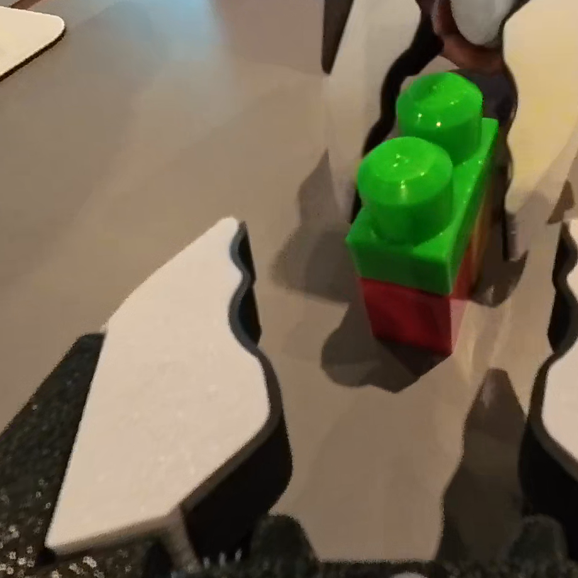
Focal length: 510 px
The depth of the spot at (460, 41) minus the depth of the spot at (117, 313) comes out to 0.094 m.
In camera coordinates, the spot at (277, 275) has a depth of 0.223 m.
From the camera, the spot at (542, 22) is more distant than the spot at (177, 438) by 0.067 m.
Out of the spot at (116, 558) and the spot at (453, 345), closest to the camera is the spot at (116, 558).
In the real scene, the spot at (460, 41) and the spot at (117, 313) are separated by 0.176 m, point to point.
